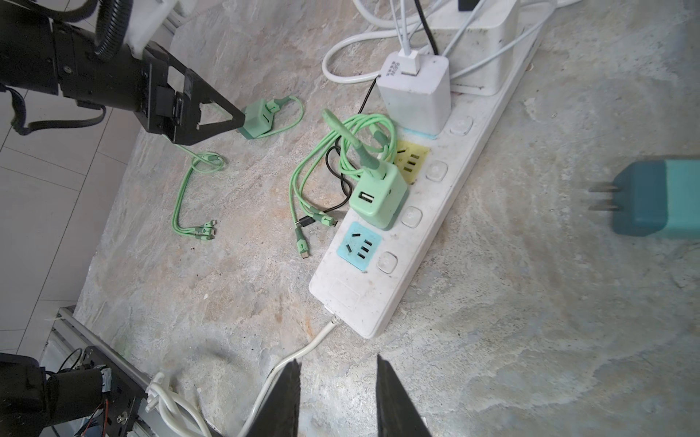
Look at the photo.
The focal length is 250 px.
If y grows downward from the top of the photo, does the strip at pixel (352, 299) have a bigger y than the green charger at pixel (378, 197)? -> Yes
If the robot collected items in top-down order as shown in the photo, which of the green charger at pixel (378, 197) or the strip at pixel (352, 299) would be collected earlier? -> The green charger
